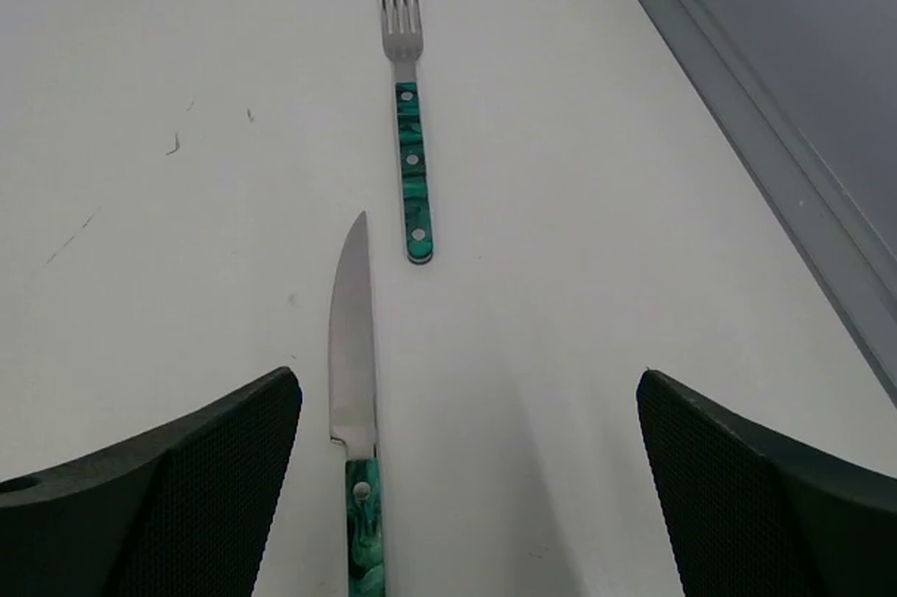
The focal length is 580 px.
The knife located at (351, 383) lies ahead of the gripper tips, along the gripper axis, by 4.1 centimeters.
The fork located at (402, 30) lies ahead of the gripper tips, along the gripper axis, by 27.1 centimeters.
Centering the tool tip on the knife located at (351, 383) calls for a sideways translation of 4.4 centimeters to the left.
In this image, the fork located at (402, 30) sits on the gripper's left.
